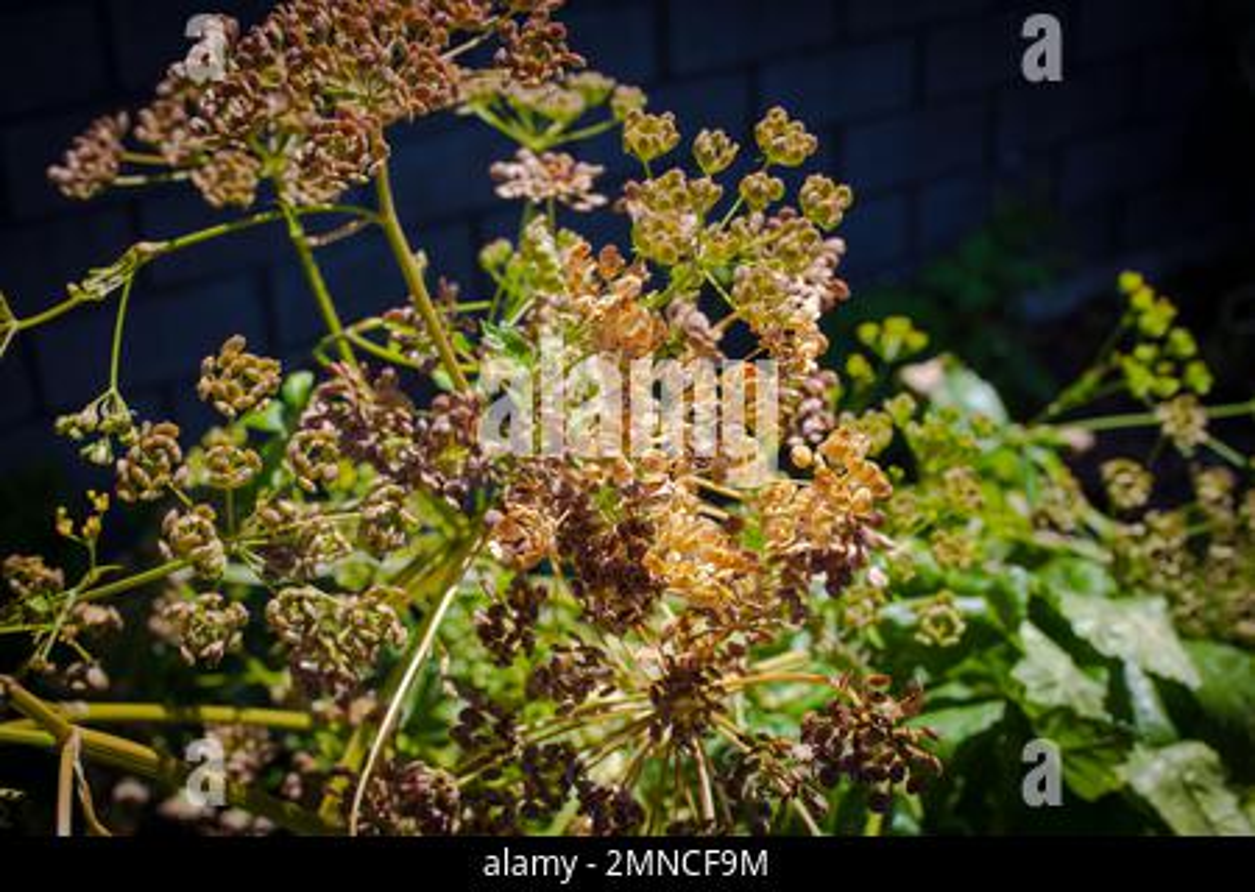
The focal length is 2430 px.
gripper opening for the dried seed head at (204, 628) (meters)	0.029
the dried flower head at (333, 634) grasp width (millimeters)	47
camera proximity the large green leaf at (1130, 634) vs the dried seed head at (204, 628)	dried seed head
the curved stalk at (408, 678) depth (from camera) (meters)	0.938
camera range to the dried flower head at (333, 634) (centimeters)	87.8
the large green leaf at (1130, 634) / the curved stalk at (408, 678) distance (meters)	0.352
